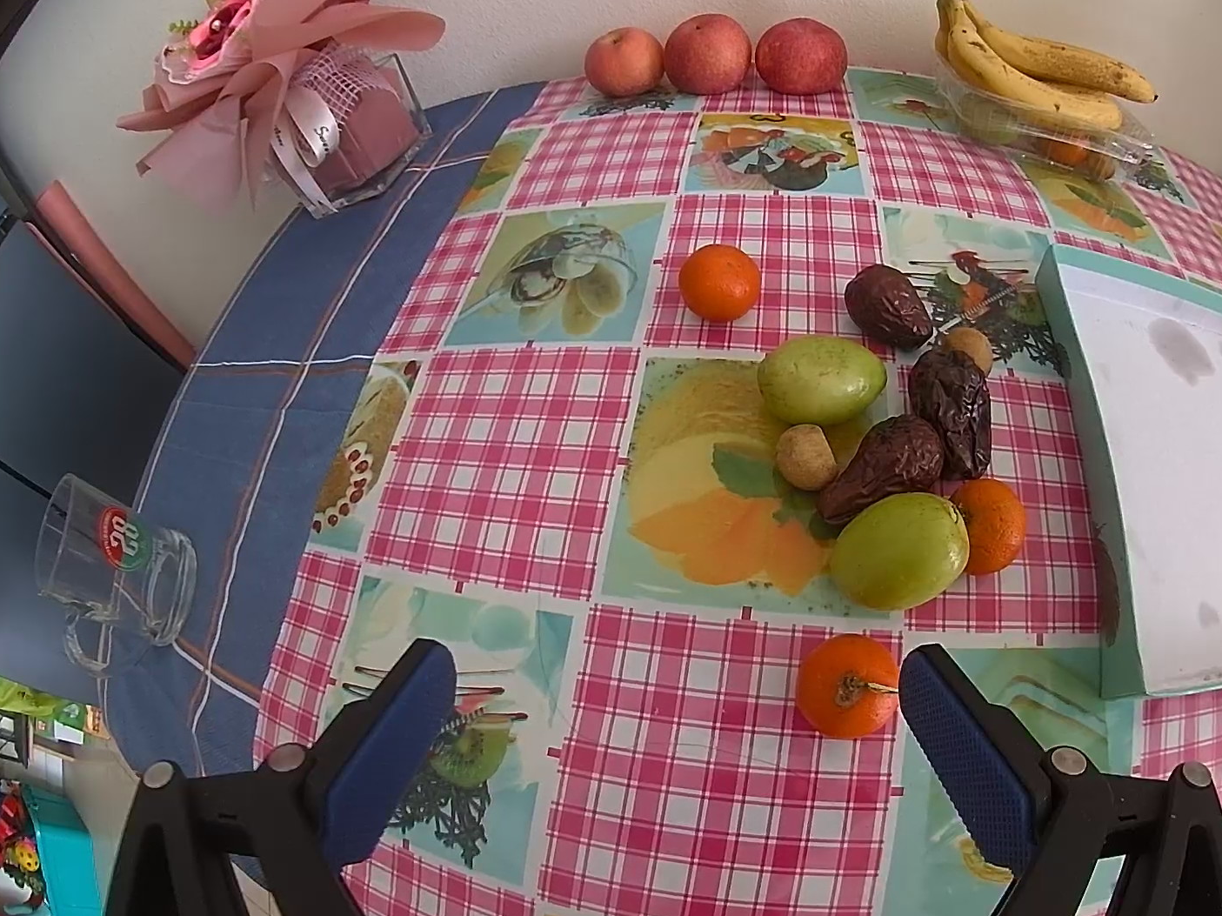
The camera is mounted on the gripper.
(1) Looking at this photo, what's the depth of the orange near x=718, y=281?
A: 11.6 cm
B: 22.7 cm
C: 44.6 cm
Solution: B
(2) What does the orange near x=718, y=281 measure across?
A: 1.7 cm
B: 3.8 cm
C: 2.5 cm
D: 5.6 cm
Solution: B
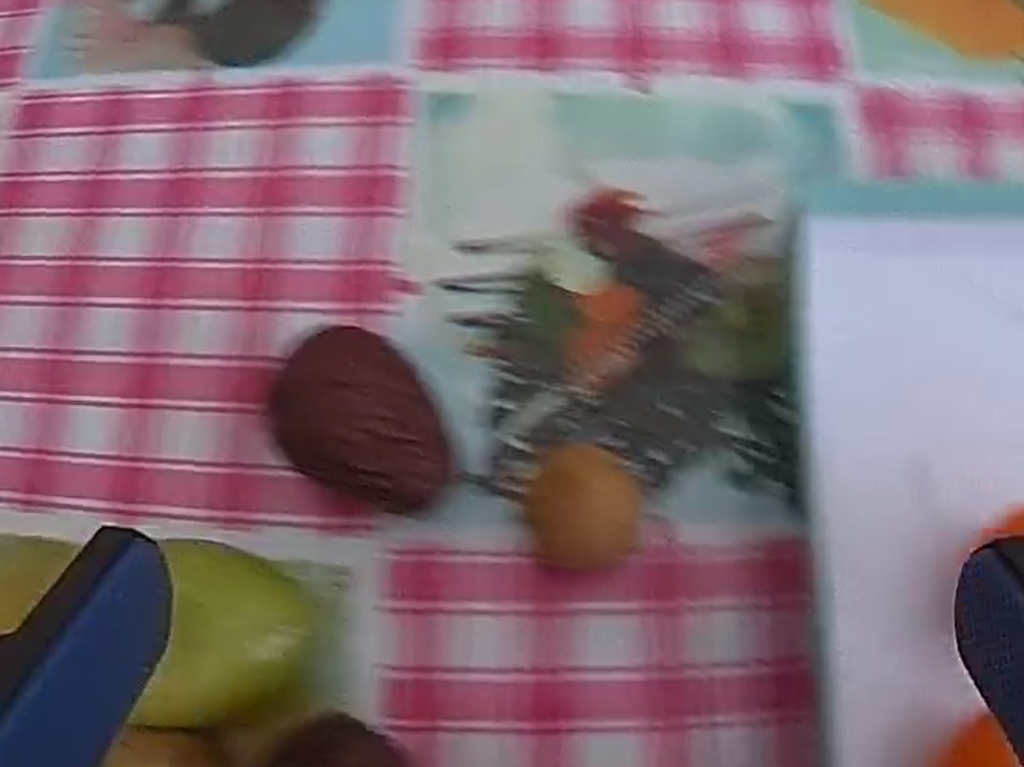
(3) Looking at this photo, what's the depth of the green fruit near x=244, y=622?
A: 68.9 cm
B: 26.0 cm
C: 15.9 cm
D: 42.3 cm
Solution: C
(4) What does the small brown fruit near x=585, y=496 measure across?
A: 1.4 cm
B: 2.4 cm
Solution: B
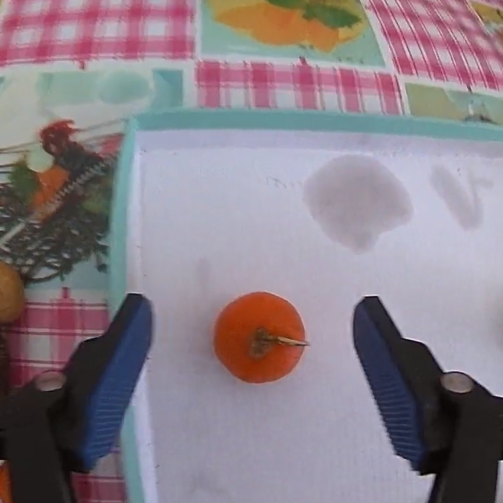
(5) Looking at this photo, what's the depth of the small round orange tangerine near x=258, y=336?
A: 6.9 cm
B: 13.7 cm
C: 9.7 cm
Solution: B
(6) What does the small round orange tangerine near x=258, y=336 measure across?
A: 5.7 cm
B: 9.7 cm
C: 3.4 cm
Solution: C
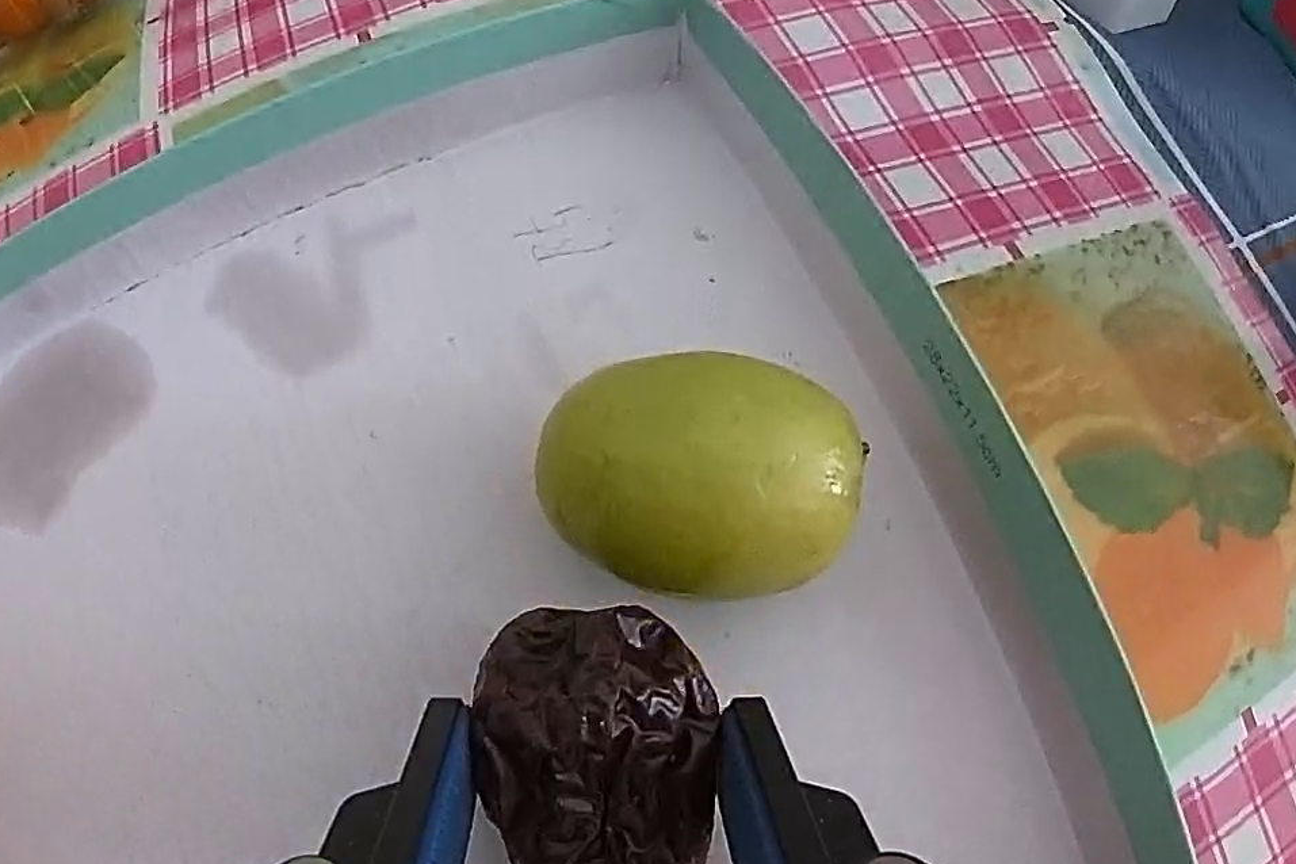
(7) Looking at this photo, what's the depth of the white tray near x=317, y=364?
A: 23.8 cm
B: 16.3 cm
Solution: B
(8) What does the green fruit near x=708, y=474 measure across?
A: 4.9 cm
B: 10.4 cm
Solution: A
